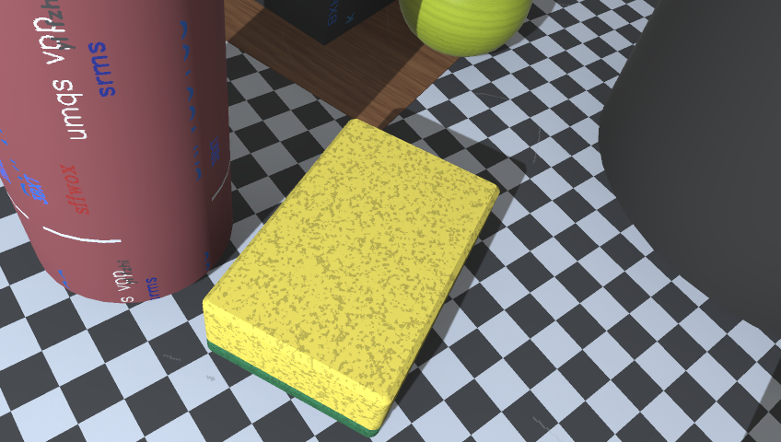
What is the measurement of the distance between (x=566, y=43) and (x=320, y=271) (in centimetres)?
23.2

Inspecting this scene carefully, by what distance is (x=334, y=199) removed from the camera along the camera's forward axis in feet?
0.768

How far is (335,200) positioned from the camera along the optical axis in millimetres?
234

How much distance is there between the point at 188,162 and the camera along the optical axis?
0.611 ft

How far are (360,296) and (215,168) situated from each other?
61 mm

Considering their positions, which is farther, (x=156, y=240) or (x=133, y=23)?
(x=156, y=240)

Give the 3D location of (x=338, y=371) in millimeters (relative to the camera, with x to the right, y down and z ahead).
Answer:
(-16, 45, 195)

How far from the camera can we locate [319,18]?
32.2 centimetres

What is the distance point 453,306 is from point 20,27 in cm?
17.2

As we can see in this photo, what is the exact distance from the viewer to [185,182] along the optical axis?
0.191 meters

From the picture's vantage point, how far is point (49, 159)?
16.6cm

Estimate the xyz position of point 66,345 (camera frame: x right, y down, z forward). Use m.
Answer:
(-0.109, 0.042, 0.218)

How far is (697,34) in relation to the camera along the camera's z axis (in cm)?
24.4

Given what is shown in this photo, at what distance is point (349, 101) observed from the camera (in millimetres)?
311

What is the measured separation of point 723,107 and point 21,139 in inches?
8.91

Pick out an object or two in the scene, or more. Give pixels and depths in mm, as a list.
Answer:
- sponge (350, 274): 216 mm

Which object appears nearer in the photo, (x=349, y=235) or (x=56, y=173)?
(x=56, y=173)

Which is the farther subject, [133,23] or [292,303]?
[292,303]
